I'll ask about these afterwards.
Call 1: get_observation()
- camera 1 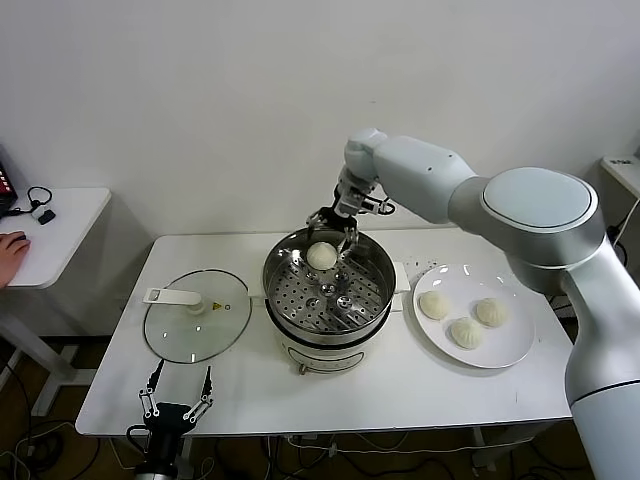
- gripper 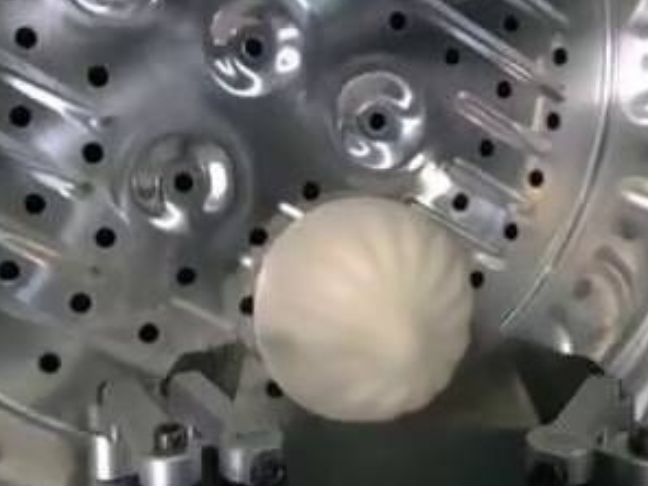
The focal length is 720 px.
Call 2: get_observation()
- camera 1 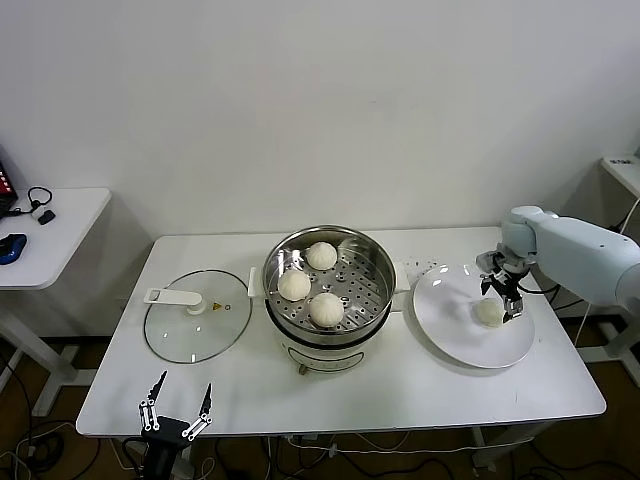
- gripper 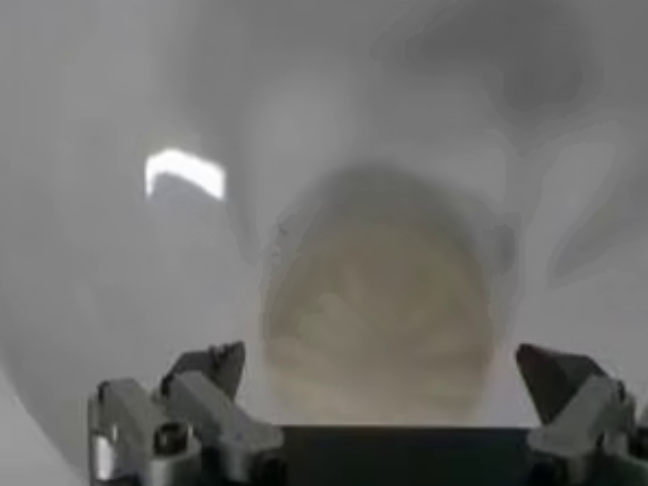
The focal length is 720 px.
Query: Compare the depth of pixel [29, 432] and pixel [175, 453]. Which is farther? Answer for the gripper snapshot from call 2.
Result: pixel [29, 432]
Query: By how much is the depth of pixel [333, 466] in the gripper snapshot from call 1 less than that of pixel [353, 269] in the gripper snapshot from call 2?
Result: 10.0 centimeters
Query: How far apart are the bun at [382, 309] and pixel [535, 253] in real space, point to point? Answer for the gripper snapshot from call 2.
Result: 5.8 centimeters
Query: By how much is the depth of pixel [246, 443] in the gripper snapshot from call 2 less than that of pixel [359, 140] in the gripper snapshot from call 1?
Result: 10.3 centimeters
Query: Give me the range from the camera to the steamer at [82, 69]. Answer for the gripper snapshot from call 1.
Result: 22.9 centimeters
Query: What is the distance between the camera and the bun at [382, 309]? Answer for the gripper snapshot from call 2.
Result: 25.7 centimeters
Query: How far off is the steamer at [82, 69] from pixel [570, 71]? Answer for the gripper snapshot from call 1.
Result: 17.9 centimeters
